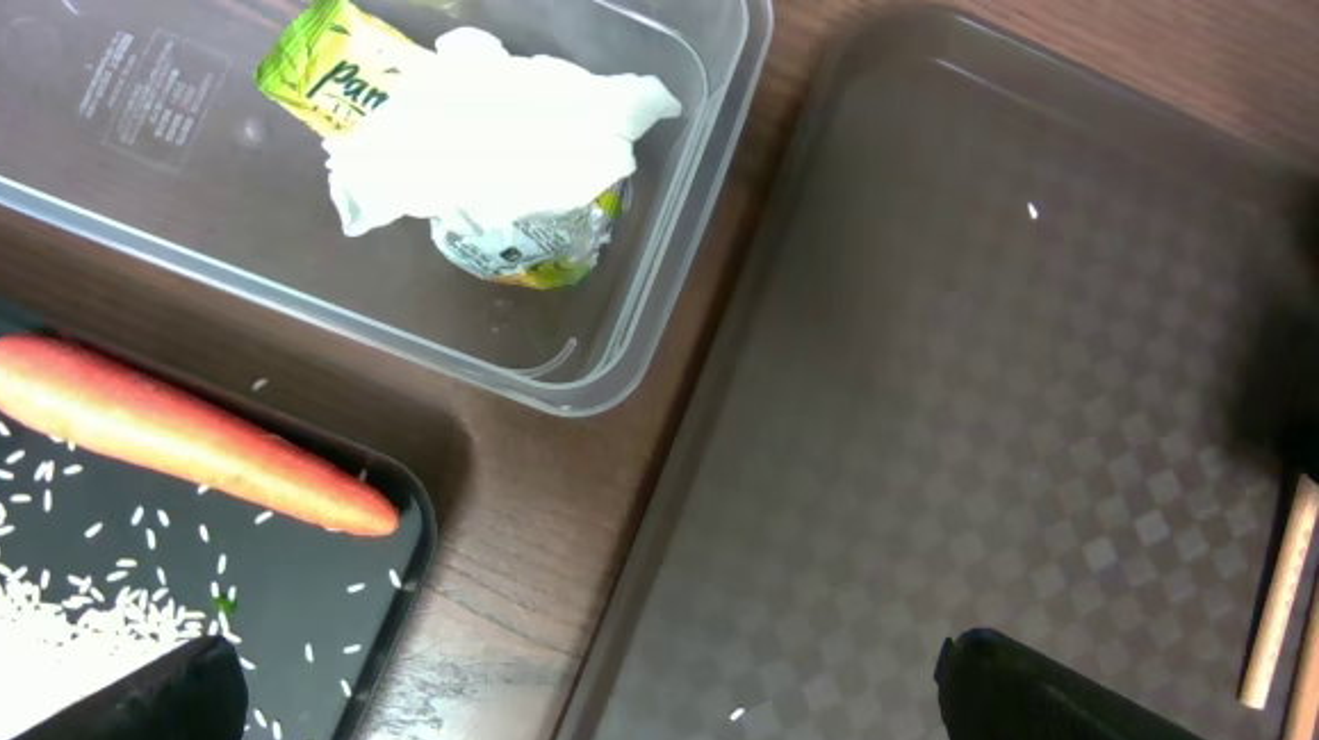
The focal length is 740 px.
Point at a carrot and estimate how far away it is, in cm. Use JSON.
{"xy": [181, 433], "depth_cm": 23.4}
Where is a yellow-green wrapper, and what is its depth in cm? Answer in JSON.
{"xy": [329, 46], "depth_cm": 25.3}
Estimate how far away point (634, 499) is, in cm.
27.4
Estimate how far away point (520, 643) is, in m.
0.265
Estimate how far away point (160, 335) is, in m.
0.264
